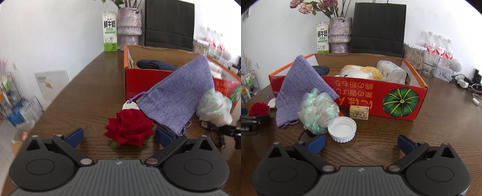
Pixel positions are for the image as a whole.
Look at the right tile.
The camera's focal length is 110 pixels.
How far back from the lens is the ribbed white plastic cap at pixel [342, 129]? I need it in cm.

Roughly 15.4 cm.

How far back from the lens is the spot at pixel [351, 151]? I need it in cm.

Roughly 14.6 cm.

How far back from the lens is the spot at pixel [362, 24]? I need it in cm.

Roughly 43.1 cm.

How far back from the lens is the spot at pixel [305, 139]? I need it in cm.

Roughly 15.4 cm.

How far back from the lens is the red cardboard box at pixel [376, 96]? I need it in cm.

Roughly 17.6 cm.

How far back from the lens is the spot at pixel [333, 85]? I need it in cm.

Roughly 17.4 cm.

